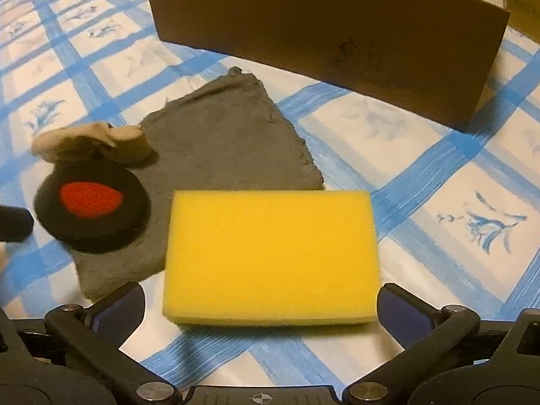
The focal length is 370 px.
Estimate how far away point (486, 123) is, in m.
0.279
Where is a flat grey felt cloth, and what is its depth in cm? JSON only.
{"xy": [224, 139], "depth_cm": 26.8}
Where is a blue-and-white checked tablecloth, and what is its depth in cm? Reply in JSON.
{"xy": [480, 203], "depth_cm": 23.0}
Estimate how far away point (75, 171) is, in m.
0.242
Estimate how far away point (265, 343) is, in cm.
18.8
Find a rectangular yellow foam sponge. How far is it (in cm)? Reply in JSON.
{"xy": [271, 254], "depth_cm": 17.4}
